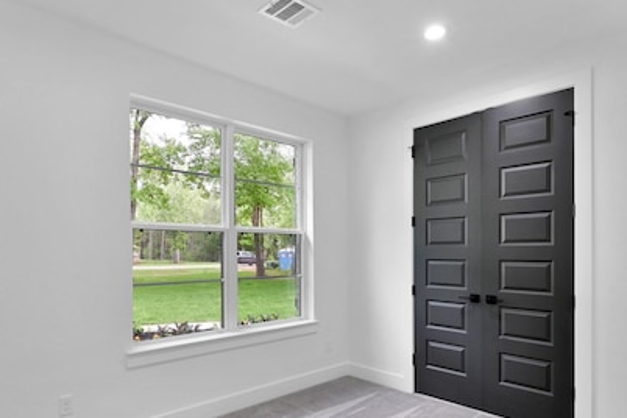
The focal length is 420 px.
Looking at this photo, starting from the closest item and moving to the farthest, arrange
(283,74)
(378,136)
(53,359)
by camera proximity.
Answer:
(53,359)
(283,74)
(378,136)

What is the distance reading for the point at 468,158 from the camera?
3478 mm

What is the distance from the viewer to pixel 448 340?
137 inches

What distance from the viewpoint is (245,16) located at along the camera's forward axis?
8.41 ft

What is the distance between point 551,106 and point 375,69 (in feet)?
4.04

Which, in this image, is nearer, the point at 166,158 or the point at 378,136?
the point at 166,158

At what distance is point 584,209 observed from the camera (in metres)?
2.90

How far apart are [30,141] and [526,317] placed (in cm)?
339

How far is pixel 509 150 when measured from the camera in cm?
327

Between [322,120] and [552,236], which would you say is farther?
[322,120]

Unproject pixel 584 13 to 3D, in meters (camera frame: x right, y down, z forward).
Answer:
(1.53, -1.10, 2.71)

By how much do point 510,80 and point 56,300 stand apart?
340 cm

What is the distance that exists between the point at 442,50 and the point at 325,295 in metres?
2.24

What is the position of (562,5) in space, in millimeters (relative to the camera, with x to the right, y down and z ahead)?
(1365, -1109, 2623)

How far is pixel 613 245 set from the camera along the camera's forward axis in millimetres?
2788

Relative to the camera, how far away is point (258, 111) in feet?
11.8

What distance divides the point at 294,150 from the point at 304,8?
1640mm

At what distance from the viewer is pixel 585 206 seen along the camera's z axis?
2.89 metres

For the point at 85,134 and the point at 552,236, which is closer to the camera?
the point at 85,134

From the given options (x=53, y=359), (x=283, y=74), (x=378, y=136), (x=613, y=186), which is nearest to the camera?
(x=53, y=359)

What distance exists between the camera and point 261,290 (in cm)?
361

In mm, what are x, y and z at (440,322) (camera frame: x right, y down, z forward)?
(1043, 956, 3545)

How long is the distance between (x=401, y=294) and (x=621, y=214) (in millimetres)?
1683
